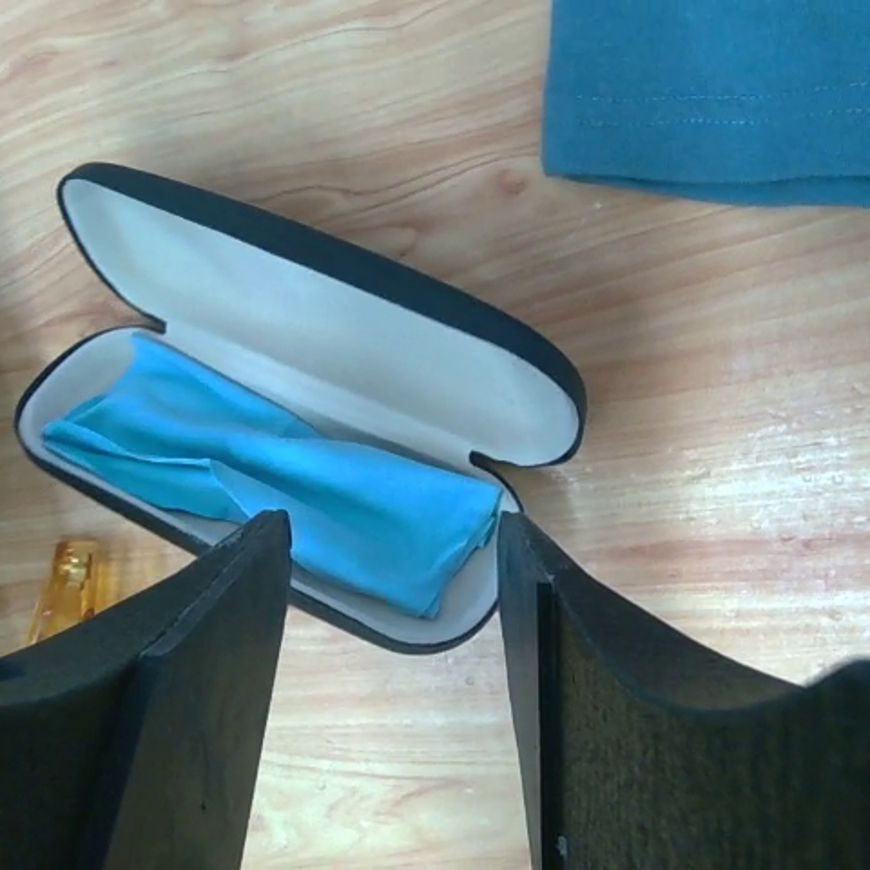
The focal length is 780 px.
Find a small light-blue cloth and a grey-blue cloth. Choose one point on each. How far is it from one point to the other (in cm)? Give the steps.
Small light-blue cloth: at (191, 443), depth ≈ 22.9 cm
Grey-blue cloth: at (725, 100), depth ≈ 19.4 cm
Offset in the image plane ≈ 16.8 cm
Depth offset = 22.9 - 19.4 = 3.5 cm
Straight-line distance = √(offset in the image plane² + depth offset²) = √(16.8² + 3.5²) = 17.2 cm
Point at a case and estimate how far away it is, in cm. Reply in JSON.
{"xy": [394, 361], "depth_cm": 22.0}
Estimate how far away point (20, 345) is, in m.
0.29
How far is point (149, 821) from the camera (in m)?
0.08
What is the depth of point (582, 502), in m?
0.23
